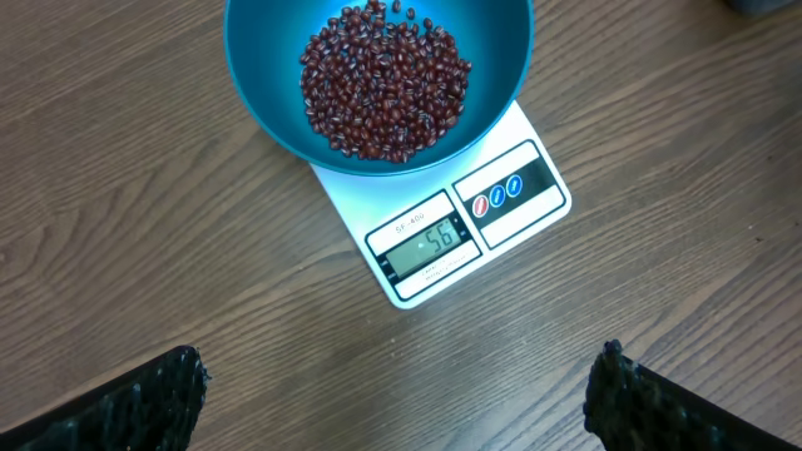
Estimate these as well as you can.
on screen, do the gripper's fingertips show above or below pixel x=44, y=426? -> The gripper's fingertips appear above pixel x=44, y=426 in the photo.
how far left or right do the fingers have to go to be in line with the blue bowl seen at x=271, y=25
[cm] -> It comes to 8.1 cm left.
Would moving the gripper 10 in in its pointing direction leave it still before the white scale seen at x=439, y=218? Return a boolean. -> false
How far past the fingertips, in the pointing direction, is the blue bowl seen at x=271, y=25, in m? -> 0.208 m in the pointing direction.
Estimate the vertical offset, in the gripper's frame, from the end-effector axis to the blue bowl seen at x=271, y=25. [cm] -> The gripper should go 7.3 cm up.
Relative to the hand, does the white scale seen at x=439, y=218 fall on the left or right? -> Right for the white scale seen at x=439, y=218.
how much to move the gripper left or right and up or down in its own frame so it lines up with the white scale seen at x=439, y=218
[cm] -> You'd move 2.6 cm right and 5.1 cm down.
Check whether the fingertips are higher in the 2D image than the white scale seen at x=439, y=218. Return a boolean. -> False.
